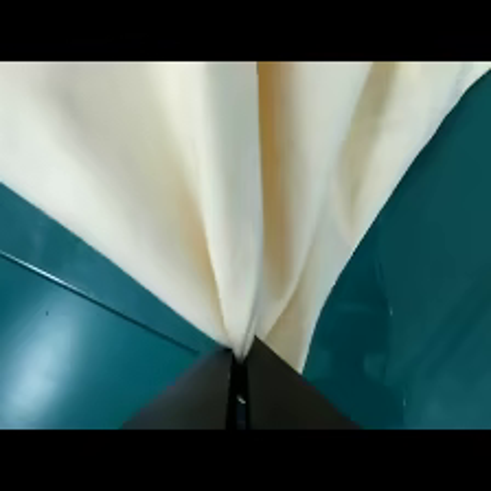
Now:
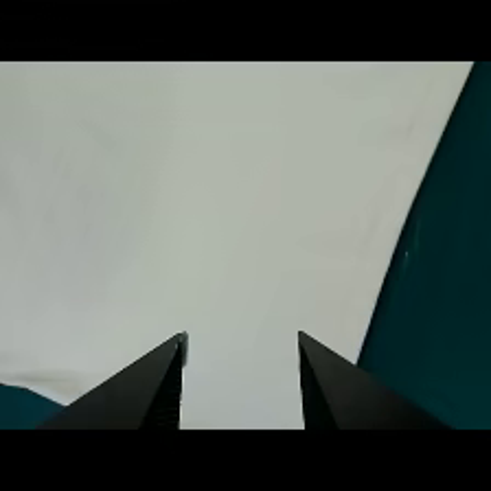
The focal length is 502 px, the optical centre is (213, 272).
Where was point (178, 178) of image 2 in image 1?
out of view
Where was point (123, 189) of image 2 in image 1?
out of view
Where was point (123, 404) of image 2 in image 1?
on the gripper
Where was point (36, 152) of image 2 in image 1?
out of view
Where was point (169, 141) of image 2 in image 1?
out of view
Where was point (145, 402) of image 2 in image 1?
on the gripper
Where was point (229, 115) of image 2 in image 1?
out of view
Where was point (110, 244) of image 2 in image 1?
out of view
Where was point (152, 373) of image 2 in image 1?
on the gripper
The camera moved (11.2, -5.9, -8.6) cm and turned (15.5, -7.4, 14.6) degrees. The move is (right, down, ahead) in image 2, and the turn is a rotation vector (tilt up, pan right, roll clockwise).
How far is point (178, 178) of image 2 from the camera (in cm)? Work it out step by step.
In image 1: out of view, so can't triangulate
Depth by eye ≈ 36.0 cm
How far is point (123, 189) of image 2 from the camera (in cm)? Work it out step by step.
In image 1: out of view, so can't triangulate
Depth by eye ≈ 37.2 cm
